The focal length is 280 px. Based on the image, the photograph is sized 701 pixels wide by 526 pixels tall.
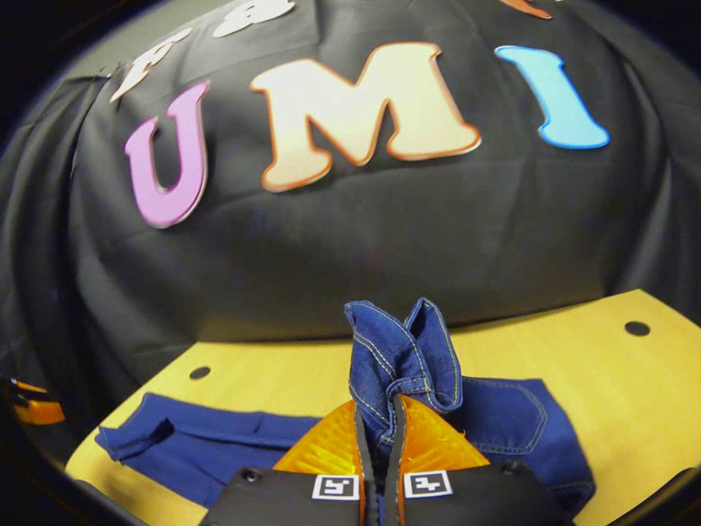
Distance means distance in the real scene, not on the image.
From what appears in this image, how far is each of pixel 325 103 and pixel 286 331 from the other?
1.761 feet

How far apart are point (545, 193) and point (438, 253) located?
0.787ft

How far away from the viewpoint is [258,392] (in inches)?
19.42

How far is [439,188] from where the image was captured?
408 millimetres

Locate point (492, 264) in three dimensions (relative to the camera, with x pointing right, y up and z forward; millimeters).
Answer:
(257, 0, 443)

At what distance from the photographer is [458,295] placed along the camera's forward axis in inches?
19.01

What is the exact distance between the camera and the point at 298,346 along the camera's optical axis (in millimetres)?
649

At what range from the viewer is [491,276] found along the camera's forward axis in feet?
1.496

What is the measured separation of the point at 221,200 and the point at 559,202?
2.056ft

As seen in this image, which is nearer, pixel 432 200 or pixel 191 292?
pixel 432 200

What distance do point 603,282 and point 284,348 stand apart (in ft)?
2.708

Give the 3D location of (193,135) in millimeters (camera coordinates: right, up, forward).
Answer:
(-321, 292, 416)

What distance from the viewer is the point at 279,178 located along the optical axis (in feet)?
1.444

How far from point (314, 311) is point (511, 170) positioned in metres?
0.485

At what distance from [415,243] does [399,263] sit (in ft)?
0.158

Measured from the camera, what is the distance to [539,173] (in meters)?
0.367

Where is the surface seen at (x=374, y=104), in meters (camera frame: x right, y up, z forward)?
(0.031, 0.304, 0.384)

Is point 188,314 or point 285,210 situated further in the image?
point 188,314

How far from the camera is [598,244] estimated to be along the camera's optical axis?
400 millimetres

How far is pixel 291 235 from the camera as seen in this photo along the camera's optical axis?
1.553ft
